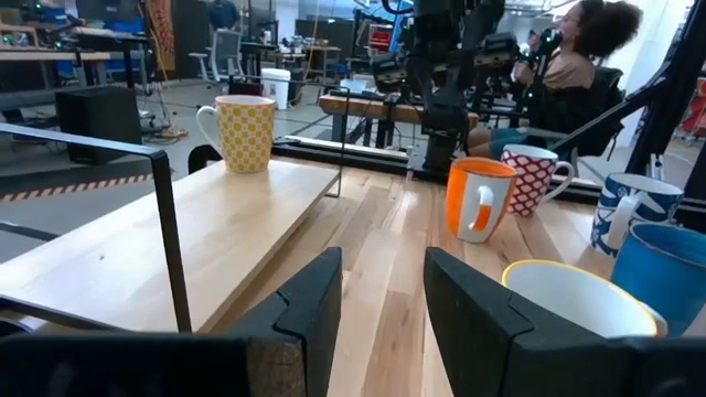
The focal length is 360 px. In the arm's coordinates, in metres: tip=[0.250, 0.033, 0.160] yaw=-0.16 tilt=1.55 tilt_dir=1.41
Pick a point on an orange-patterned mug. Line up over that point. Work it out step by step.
Orange-patterned mug: pixel (481, 178)
Where the gripper would land: below the image
Error right in the image ≈ 0.154 m
Error up in the image ≈ 0.337 m
Image right, in the arm's axes = (cos(yaw), sin(yaw)) = (cos(-0.16), sin(-0.16)) = (0.987, -0.159)
Image up, in the arm's axes = (-sin(yaw), cos(yaw)) = (0.159, 0.987)
Move = error right × image right + error up × image up = 0.154 × (0.987, -0.159) + 0.337 × (0.159, 0.987) = (0.206, 0.308) m
New position = tip + move = (0.250, 0.033) + (0.206, 0.308) = (0.456, 0.341) m
Length of the move = √(0.206² + 0.308²) = 0.371 m
Lined up already (within 0.02 m)? 0.371 ≥ 0.02, so no
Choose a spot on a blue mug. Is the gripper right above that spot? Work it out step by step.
Blue mug: pixel (660, 263)
Where the gripper would land: below the image
Error right in the image ≈ 0.256 m
Error up in the image ≈ 0.167 m
Image right, in the arm's axes = (cos(yaw), sin(yaw)) = (cos(-0.16), sin(-0.16)) = (0.987, -0.159)
Image up, in the arm's axes = (-sin(yaw), cos(yaw)) = (0.159, 0.987)
Move = error right × image right + error up × image up = 0.256 × (0.987, -0.159) + 0.167 × (0.159, 0.987) = (0.279, 0.124) m
New position = tip + move = (0.250, 0.033) + (0.279, 0.124) = (0.529, 0.157) m
Length of the move = √(0.279² + 0.124²) = 0.305 m
Lined up (within 0.02 m)? 0.305 ≥ 0.02, so no
